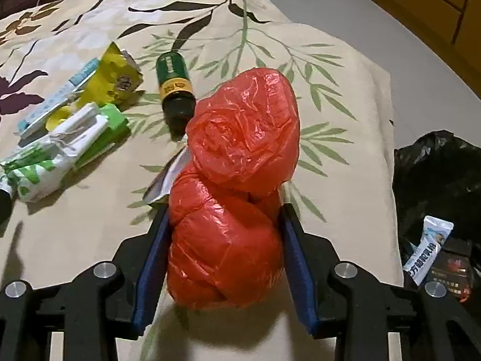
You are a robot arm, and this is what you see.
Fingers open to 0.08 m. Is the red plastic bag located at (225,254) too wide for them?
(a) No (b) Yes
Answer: a
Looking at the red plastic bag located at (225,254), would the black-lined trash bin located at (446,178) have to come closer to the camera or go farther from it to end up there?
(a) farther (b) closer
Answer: b
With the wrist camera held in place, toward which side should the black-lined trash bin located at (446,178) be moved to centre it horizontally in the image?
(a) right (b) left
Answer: b
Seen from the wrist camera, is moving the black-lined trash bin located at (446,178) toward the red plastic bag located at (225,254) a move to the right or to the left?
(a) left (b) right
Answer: a
